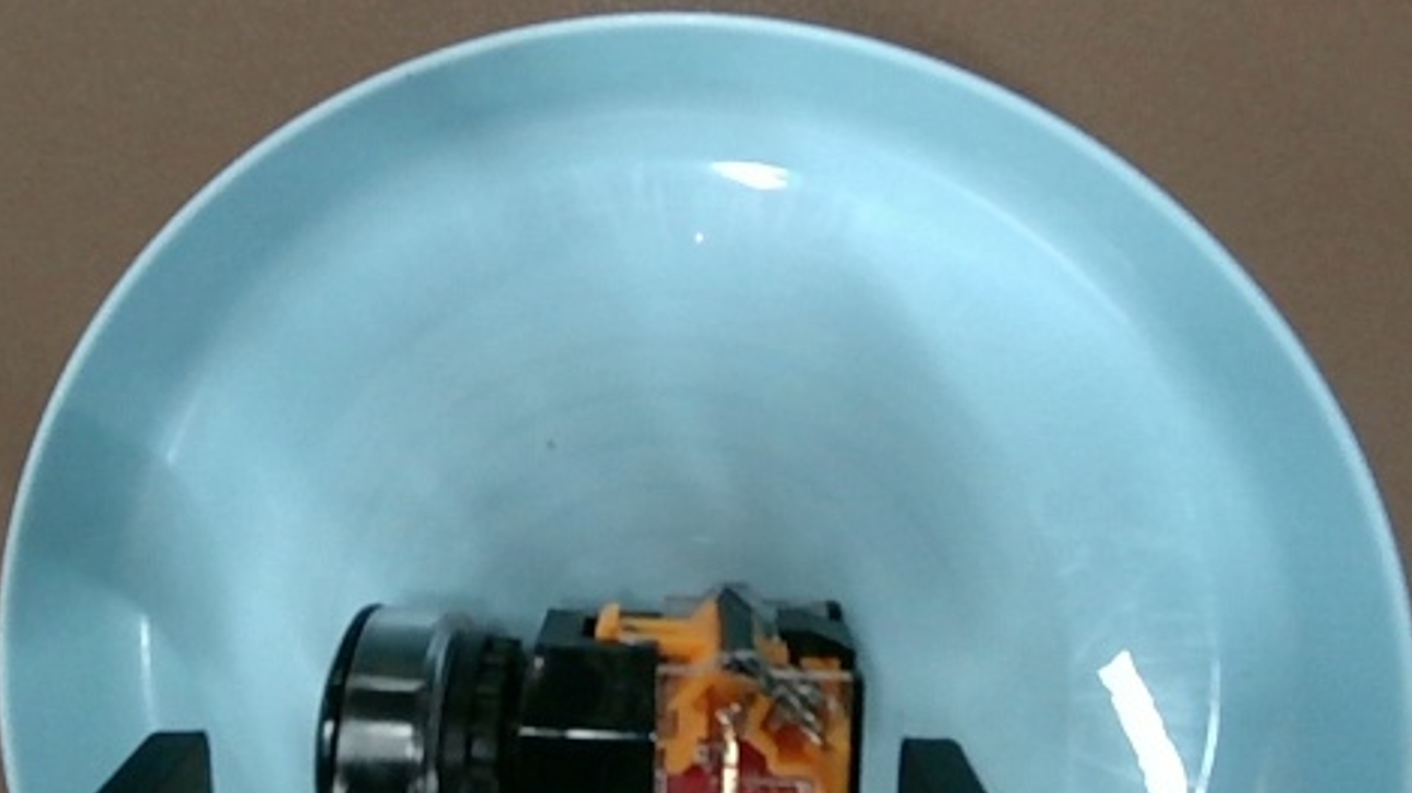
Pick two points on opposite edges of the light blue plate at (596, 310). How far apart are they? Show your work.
Actual size ~ 17.9 cm
Edge pixels: (10, 542), (1389, 542)
Size in the image = 1389 - 10 = 1379 px
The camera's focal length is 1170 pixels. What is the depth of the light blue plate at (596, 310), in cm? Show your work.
Depth = focal length * actual size / size in the image = 1170 * 17.9 / 1379 = 15.2 cm
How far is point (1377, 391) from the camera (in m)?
0.16
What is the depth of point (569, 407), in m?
0.17
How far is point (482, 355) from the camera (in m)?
0.17
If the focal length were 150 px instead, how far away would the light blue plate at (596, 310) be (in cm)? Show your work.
Depth = focal length * actual size / size in the image = 150 * 17.9 / 1379 = 1.9 cm
